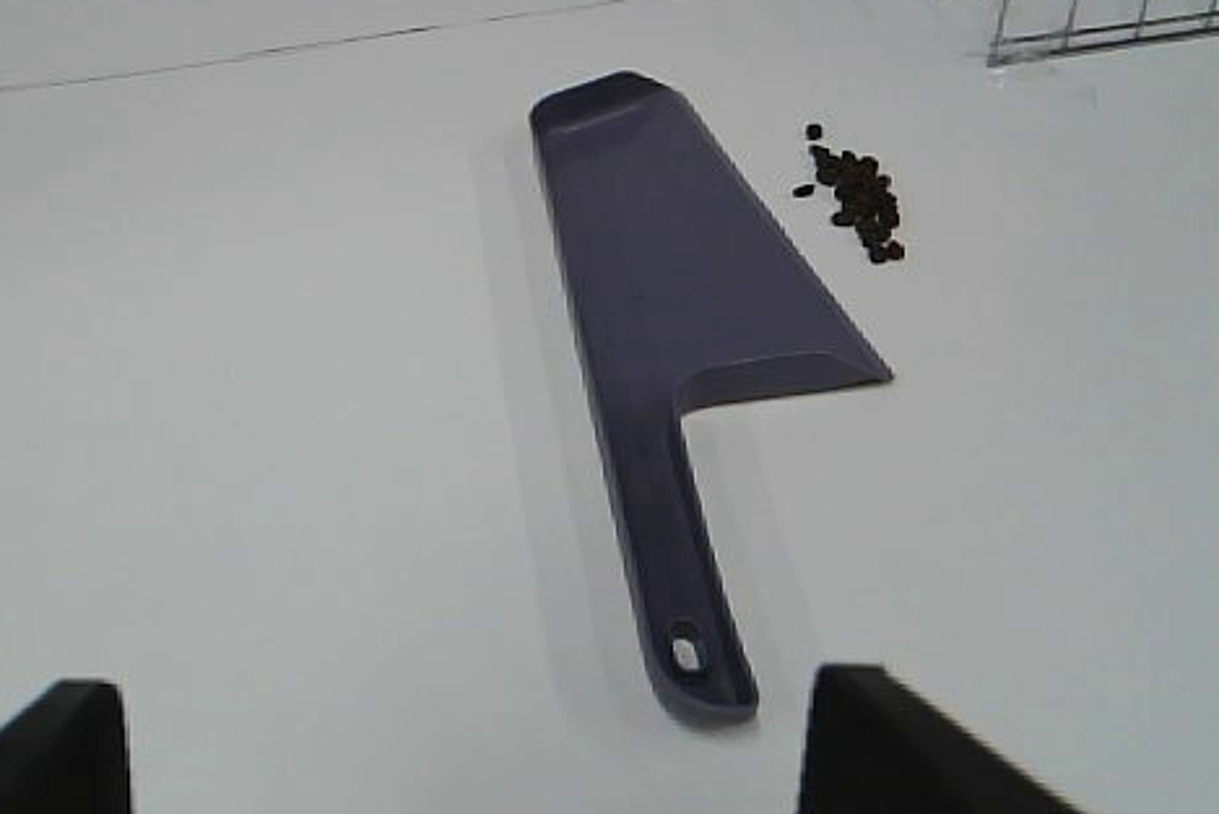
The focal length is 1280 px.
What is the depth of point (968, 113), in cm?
55.2
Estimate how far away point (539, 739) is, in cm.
38.1
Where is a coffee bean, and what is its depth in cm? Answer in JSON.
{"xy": [853, 198], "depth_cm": 51.9}
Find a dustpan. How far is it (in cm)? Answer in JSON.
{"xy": [671, 300], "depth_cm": 49.0}
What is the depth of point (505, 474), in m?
0.45
